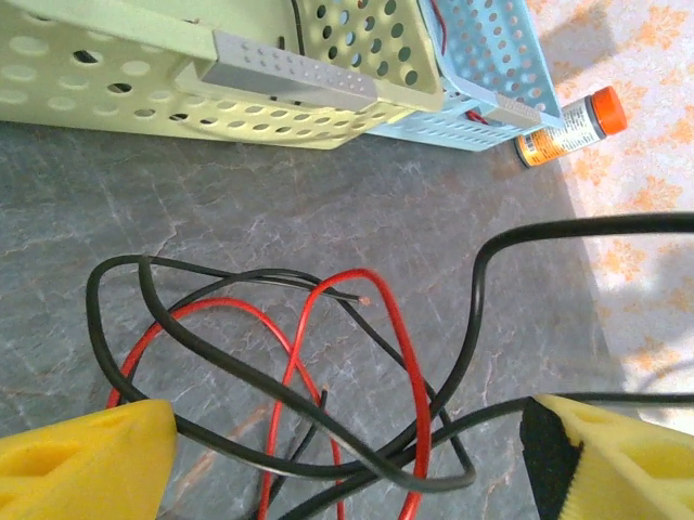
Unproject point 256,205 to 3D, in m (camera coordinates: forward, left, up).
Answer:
(0.230, 0.046, 0.030)

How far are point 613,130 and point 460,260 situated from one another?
262mm

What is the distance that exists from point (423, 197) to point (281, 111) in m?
0.174

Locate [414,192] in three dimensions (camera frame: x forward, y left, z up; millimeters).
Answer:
(340, -58, 55)

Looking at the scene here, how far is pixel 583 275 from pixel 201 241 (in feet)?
1.782

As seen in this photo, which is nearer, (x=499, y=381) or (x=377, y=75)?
(x=377, y=75)

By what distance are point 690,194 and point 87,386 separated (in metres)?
0.682

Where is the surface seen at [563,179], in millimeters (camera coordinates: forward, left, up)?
(644, -336, 124)

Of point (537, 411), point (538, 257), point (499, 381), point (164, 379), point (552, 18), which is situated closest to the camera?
point (537, 411)

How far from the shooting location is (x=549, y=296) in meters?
0.474

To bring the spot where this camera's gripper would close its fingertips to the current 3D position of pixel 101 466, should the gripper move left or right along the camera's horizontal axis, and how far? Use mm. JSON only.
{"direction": "left", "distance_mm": 40}

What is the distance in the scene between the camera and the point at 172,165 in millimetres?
203

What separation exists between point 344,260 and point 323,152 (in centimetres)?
7.3

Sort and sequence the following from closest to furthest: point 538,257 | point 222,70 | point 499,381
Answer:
point 222,70 → point 499,381 → point 538,257

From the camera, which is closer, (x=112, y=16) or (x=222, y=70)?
(x=112, y=16)

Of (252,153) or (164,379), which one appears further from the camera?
(252,153)

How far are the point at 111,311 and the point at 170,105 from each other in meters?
0.086

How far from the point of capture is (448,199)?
37.4 cm

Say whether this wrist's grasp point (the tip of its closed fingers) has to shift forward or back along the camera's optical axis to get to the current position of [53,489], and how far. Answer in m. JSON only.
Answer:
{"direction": "back", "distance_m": 0.034}

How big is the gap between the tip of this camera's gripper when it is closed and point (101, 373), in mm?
115

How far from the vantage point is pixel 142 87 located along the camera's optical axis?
151 millimetres

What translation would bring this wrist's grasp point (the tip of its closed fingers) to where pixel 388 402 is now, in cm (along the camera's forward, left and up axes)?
(16.8, -2.8, -5.2)

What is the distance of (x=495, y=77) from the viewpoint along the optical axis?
41.5cm

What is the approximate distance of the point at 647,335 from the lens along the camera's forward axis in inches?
23.16

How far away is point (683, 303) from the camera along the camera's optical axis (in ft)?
1.832

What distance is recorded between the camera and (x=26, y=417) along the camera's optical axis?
0.143 meters

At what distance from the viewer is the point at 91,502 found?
6.6 cm
